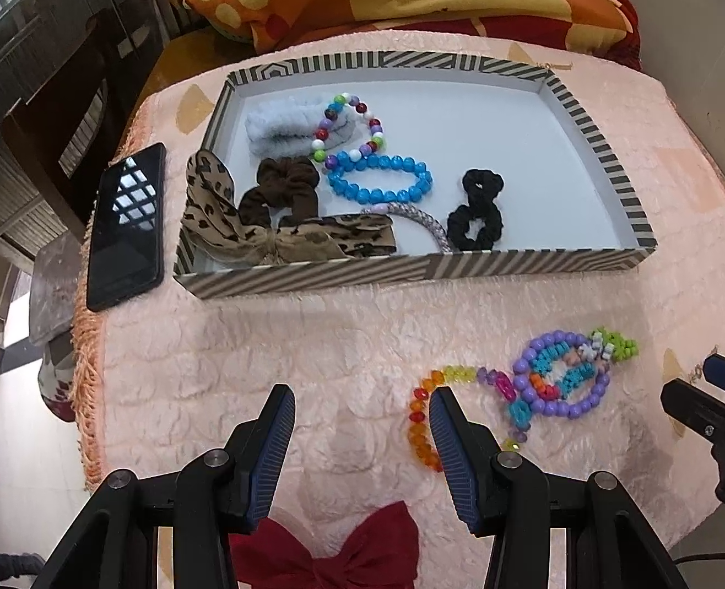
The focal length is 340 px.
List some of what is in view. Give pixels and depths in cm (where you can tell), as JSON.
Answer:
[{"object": "striped tray", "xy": [409, 274], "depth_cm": 19.4}, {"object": "black phone", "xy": [128, 230], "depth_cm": 22.3}, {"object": "red bow", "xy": [332, 566], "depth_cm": 13.1}, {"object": "orange bead bracelet", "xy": [420, 417]}]

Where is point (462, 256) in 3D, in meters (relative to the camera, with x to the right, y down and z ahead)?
(0.053, -0.021, 0.176)

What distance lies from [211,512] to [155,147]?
0.321m

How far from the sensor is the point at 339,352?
0.631ft

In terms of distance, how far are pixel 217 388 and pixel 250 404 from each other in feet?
0.078

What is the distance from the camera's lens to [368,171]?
240mm

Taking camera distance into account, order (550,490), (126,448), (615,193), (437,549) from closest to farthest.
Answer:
(550,490)
(437,549)
(126,448)
(615,193)

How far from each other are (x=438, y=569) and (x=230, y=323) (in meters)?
0.194

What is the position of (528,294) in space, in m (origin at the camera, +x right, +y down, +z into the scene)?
(0.109, -0.001, 0.204)

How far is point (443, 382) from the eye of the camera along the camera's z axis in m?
0.180

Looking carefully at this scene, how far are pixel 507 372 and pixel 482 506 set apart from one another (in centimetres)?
13.6

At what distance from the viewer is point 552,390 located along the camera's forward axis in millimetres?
171

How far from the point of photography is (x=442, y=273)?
0.643 ft

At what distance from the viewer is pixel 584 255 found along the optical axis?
0.180 metres

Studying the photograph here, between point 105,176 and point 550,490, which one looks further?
point 105,176

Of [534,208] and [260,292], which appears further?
[534,208]

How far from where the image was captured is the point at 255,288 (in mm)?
196

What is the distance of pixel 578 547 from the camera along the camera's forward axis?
50 millimetres
